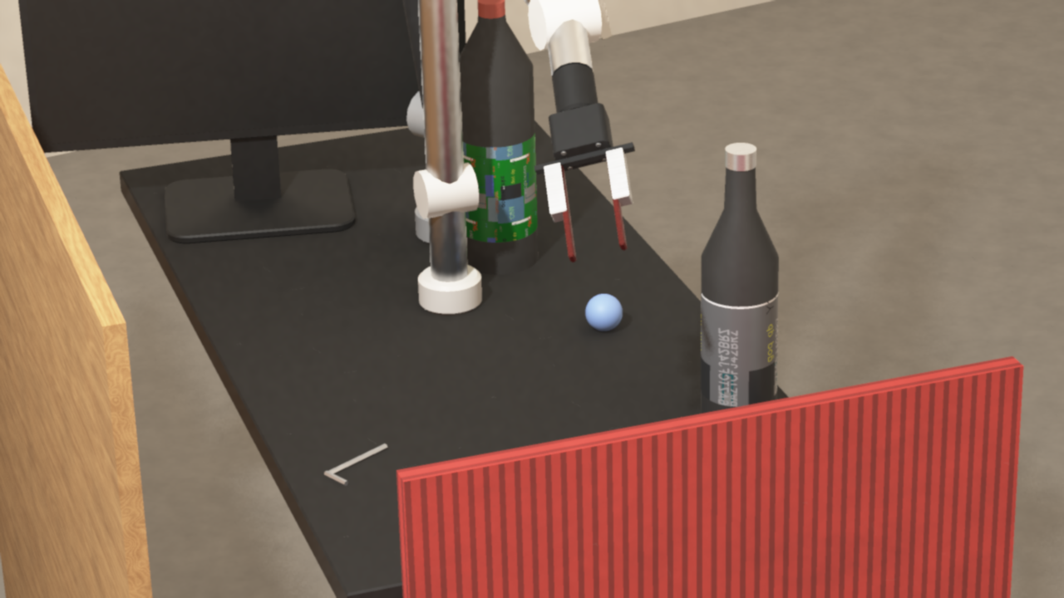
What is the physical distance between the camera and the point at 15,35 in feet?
19.105

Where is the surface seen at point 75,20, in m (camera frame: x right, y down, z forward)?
(-0.521, -0.318, 3.237)

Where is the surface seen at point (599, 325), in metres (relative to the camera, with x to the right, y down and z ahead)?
(0.073, 0.028, 3.041)

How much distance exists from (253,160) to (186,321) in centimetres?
192.6

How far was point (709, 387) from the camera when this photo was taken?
281.9cm

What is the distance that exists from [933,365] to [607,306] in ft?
6.804

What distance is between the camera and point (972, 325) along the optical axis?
5.147 meters

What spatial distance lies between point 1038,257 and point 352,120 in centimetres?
237.5

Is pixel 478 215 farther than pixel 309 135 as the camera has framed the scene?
No

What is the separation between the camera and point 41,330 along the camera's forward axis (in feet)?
9.250

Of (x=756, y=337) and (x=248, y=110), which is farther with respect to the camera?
(x=248, y=110)

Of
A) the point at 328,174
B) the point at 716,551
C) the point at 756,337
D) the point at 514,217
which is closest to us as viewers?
the point at 716,551

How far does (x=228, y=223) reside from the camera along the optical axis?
331.5 centimetres

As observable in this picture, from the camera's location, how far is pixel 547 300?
313.1 centimetres

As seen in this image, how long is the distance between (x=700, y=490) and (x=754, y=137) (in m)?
3.661

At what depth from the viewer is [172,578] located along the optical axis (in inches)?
174.12

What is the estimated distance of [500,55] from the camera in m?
3.094
